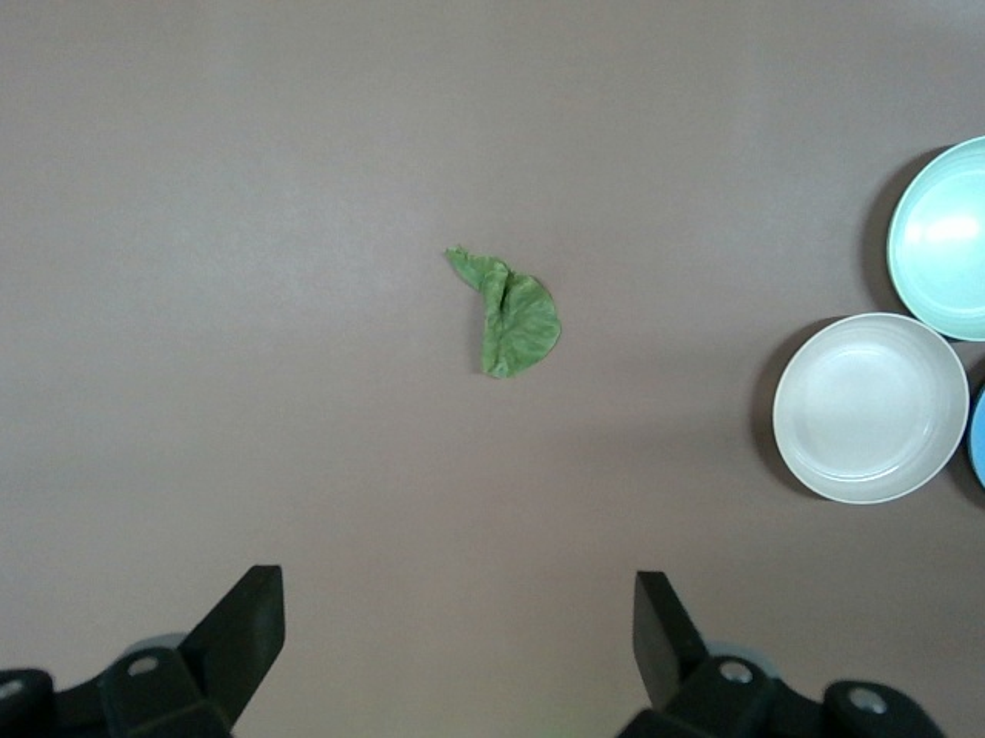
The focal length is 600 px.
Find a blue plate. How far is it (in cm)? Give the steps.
Pixel: (934, 254)
Edge pixels: (936, 157), (936, 329)
Size in the image = 329 - 157 = 172 px
Physical size ≈ 16.7 cm
Depth = focal length * physical size / size in the image = 600 * 16.7 / 172 = 58.3 cm
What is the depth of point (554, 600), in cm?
65.9
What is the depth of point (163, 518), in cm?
65.2
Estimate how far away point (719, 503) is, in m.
0.64
